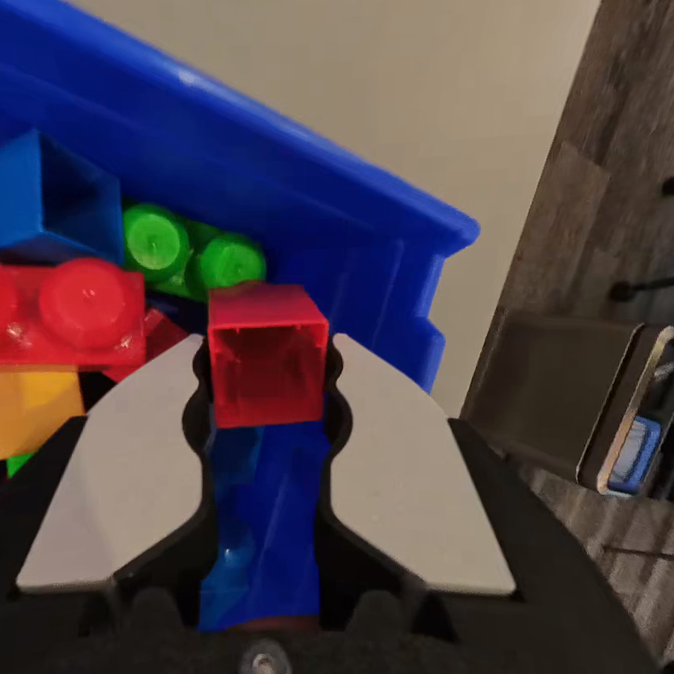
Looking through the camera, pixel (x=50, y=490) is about 0.066 metres away.
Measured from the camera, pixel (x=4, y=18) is 0.075 metres away.
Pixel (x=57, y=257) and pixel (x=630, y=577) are 2.752 metres apart.
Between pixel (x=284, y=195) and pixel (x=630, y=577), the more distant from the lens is pixel (x=630, y=577).
